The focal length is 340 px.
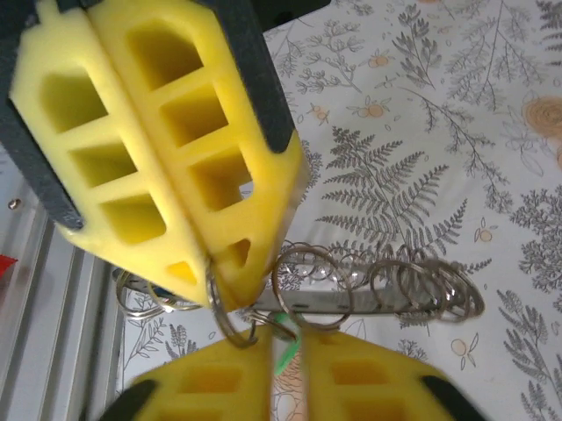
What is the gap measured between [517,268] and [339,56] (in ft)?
0.733

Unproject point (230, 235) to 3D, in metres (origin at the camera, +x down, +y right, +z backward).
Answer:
(0.005, -0.010, -0.067)

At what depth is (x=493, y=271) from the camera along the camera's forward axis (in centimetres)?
20.9

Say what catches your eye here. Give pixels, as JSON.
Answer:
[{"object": "keyring", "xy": [218, 321]}, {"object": "green key", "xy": [286, 358]}, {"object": "flat grey bar", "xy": [369, 303]}]

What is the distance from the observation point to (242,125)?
0.061m

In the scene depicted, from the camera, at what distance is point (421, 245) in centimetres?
22.2

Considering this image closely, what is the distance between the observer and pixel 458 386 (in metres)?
0.184

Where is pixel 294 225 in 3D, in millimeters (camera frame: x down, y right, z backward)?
(11, 8, -240)

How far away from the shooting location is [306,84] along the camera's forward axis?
29.9 centimetres

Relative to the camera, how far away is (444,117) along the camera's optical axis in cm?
26.5

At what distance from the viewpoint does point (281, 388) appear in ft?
0.639

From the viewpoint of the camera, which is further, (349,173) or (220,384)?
(349,173)

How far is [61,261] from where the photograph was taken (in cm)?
25.2

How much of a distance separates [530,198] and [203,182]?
241 millimetres

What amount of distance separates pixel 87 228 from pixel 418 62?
30.6cm

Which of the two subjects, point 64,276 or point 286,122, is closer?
point 286,122

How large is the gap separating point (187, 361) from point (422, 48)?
32.4cm

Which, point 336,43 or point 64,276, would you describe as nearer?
point 64,276
